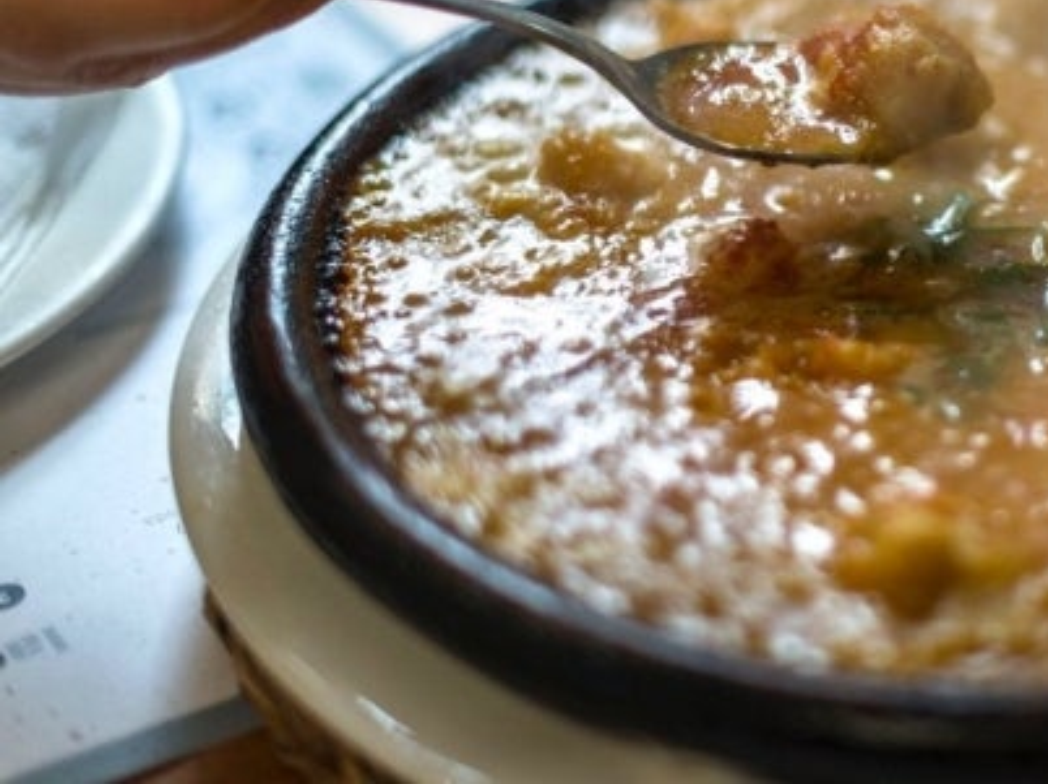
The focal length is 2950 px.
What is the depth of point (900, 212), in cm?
52.4
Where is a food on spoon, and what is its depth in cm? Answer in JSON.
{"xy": [838, 89], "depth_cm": 52.0}
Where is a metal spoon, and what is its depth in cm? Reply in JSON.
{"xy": [663, 76], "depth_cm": 53.2}
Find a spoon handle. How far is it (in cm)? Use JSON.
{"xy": [501, 19], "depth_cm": 51.0}
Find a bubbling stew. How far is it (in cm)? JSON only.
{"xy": [1025, 324], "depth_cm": 49.6}
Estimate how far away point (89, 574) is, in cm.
49.8
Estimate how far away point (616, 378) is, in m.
0.480
